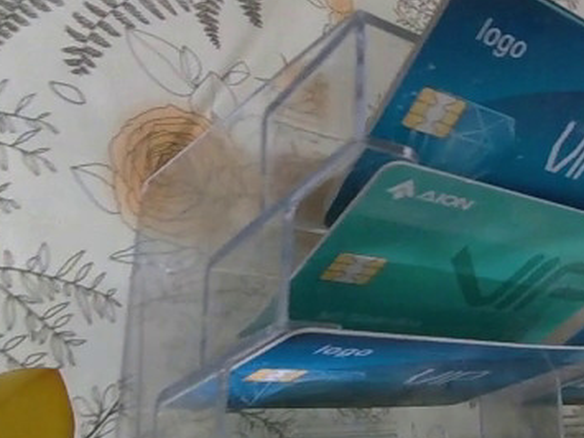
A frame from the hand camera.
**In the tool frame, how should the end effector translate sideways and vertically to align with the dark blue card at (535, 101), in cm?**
Right: 2.9 centimetres; up: 2.7 centimetres.

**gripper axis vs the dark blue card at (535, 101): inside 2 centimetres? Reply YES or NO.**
NO

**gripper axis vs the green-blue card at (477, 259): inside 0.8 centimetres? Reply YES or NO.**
NO

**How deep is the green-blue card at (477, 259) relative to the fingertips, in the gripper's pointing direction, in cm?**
Roughly 4.1 centimetres.

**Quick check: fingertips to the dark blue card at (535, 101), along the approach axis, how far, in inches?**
About 1.9 inches.

